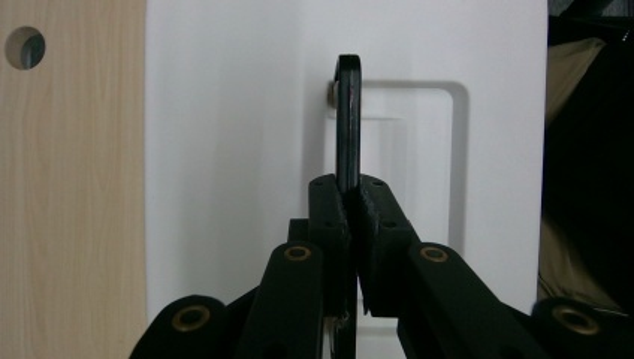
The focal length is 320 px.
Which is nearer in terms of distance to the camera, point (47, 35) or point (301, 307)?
point (301, 307)

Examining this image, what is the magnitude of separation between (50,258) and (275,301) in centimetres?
41.5

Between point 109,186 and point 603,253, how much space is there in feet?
1.76

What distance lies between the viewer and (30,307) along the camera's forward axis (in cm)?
35.4

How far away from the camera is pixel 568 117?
37.3 cm

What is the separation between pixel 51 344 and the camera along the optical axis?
0.35m

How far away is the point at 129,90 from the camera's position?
354mm

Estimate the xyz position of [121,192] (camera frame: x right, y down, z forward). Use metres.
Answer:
(-0.210, 0.014, 0.349)

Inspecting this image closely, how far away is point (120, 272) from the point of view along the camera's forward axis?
346 mm

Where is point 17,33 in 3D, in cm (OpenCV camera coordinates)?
(-34.2, -16.7, 37.0)

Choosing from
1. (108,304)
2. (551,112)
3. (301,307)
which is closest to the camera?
(301,307)

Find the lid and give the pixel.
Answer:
(232, 150)

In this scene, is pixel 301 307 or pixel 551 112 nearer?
pixel 301 307

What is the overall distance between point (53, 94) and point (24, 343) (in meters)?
0.28

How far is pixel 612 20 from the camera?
440mm

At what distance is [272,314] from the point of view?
56 millimetres

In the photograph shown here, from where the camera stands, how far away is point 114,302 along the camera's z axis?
345mm

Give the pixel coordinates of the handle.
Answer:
[346,127]

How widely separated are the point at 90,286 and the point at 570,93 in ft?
1.92
